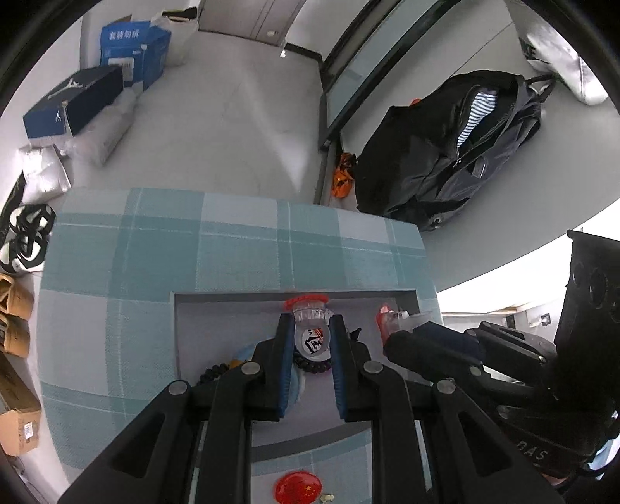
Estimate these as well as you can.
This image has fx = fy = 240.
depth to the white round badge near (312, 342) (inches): 6.8
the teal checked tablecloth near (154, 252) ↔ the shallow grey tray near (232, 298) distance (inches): 3.5
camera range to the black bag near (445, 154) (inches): 12.5
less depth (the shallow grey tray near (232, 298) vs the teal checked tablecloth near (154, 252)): shallow grey tray
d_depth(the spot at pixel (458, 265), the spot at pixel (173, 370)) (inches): 11.4
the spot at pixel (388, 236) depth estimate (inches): 11.4
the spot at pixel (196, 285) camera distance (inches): 6.7
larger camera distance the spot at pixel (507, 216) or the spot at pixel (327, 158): spot at pixel (327, 158)
